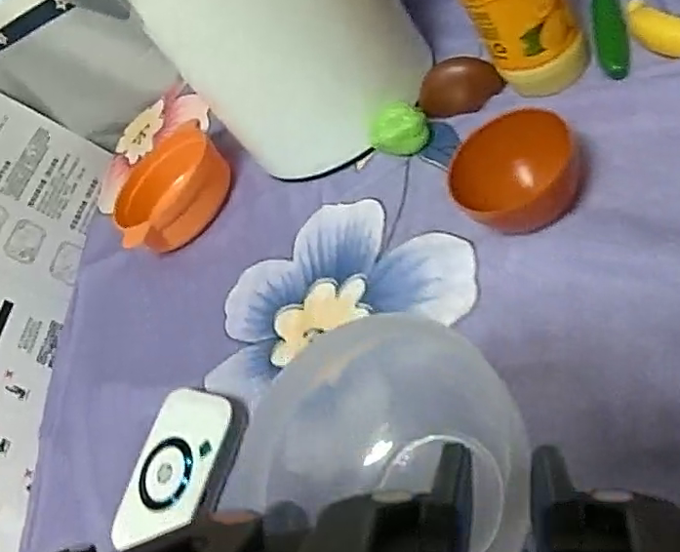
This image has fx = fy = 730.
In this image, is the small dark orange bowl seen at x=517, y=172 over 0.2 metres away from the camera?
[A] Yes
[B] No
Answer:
[A] Yes
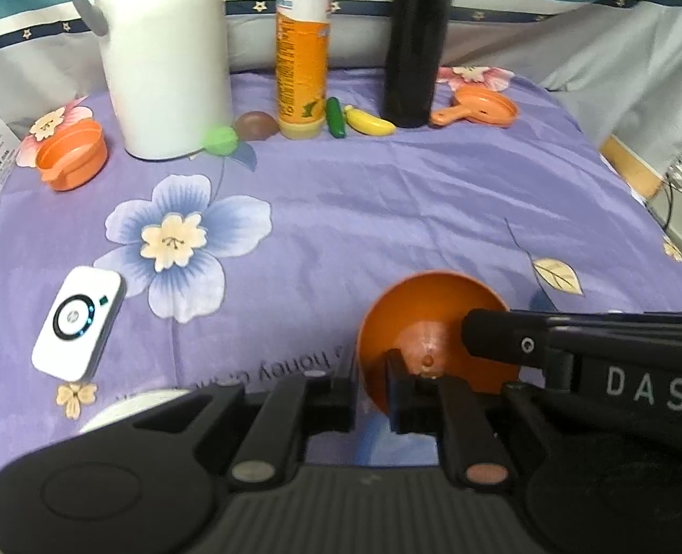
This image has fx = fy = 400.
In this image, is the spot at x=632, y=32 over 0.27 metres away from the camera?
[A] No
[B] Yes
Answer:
[B] Yes
